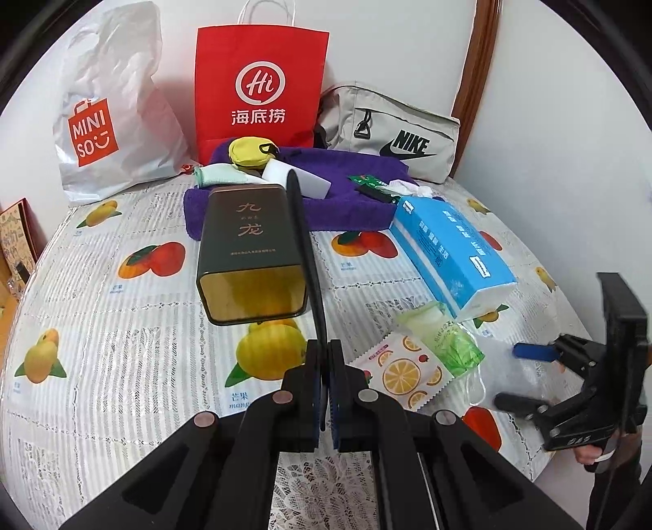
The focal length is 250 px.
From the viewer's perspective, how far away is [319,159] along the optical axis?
421 mm

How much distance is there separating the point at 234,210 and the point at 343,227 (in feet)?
0.479

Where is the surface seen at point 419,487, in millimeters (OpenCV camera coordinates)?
(21, 44, 37)

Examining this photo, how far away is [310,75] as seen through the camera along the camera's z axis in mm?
330

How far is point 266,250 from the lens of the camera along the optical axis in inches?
6.62

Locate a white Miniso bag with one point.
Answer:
(106, 118)

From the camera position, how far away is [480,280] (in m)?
0.199

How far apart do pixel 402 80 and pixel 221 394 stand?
0.747 m

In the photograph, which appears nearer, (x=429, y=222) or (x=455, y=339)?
(x=455, y=339)

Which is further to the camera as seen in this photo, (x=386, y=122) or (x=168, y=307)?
(x=386, y=122)

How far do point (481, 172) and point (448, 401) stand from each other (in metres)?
0.726

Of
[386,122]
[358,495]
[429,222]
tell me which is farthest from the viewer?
[386,122]

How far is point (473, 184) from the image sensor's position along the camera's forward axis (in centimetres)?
64.4

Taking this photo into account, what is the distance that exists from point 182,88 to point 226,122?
16.5cm

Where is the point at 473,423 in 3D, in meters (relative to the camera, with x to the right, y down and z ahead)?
(0.128, 0.118, 0.158)

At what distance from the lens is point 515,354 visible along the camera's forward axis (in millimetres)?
211

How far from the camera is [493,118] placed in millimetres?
488

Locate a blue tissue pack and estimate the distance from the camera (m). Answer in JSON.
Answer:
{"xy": [448, 253], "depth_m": 0.223}

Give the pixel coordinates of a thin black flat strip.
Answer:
(304, 245)

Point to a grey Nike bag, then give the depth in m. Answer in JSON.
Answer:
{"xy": [391, 135], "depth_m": 0.424}

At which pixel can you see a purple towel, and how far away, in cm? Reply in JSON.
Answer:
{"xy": [346, 204], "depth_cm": 28.2}

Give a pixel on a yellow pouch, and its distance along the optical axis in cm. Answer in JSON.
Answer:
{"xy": [249, 151], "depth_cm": 27.4}

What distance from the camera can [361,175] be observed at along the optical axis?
429 mm
